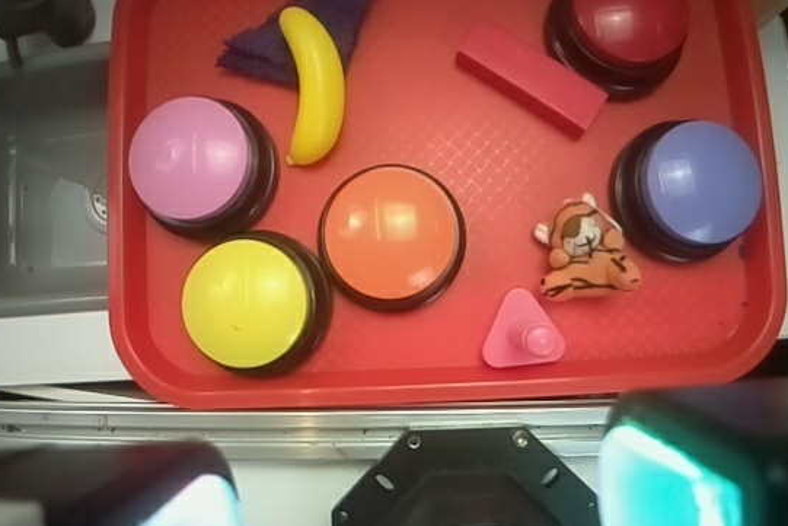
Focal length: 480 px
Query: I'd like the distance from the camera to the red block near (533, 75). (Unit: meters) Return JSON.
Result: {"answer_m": 0.282}
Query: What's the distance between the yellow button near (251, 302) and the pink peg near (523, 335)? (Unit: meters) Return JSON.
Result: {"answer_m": 0.146}
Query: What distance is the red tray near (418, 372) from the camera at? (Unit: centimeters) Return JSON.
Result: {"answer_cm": 28.3}
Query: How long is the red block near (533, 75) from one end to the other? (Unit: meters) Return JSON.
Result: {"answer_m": 0.090}
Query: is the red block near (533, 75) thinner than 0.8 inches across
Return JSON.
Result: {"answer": false}
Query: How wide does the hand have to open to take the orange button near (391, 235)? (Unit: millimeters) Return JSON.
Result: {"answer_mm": 80}
